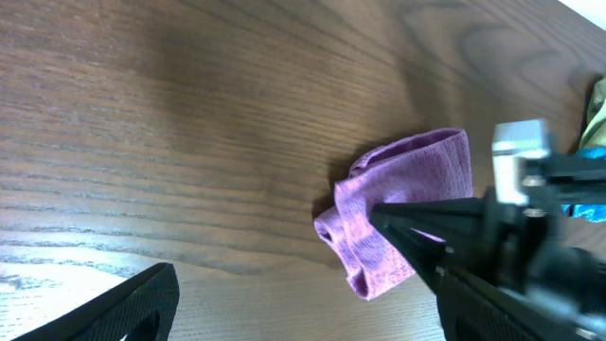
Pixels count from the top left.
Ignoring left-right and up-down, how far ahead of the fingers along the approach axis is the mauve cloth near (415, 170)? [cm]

18 cm

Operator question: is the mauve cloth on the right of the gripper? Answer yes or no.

yes

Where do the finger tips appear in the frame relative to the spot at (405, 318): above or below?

above

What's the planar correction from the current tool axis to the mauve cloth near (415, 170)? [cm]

10 cm right, then 5 cm down

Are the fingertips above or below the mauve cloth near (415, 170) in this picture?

below

